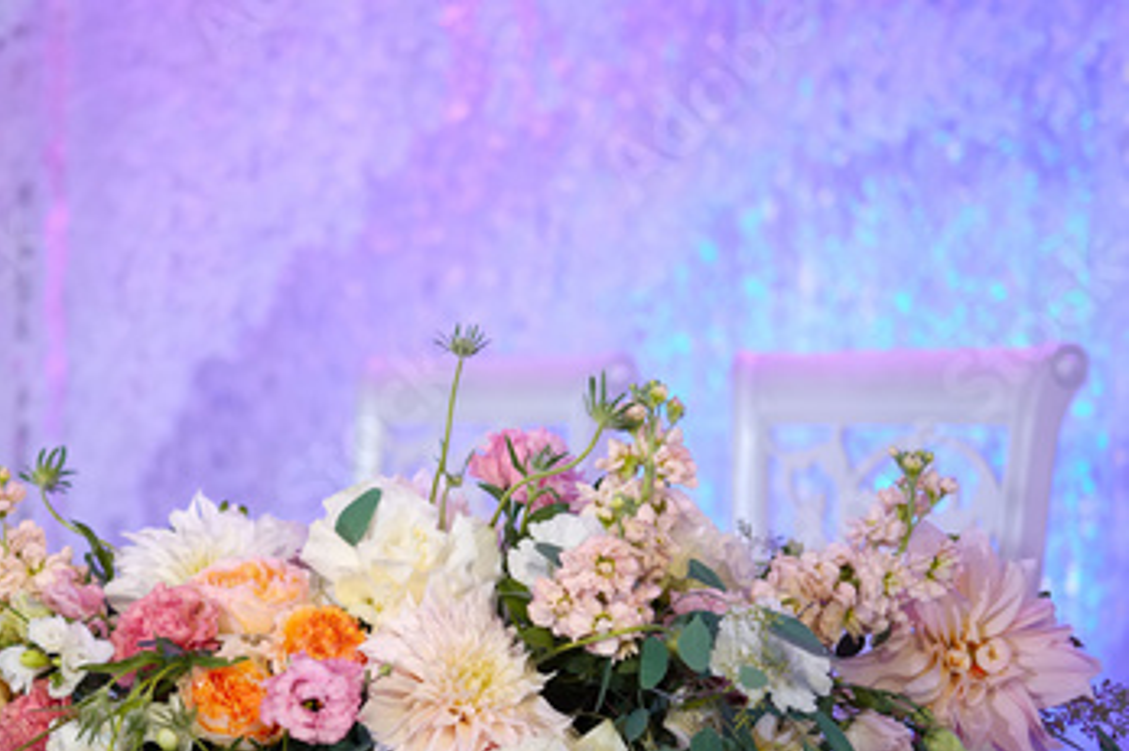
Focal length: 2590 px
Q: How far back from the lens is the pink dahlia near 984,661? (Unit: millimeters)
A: Approximately 1659 mm.
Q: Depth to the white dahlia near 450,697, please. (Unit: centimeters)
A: Close to 156.0 cm.
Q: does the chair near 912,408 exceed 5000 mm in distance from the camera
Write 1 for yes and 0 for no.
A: 0
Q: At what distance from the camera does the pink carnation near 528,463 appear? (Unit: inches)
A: Estimated at 67.6 in.
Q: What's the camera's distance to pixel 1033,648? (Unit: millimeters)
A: 1666 mm from the camera.
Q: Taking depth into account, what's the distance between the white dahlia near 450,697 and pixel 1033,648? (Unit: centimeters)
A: Somewhere around 39.6 cm.
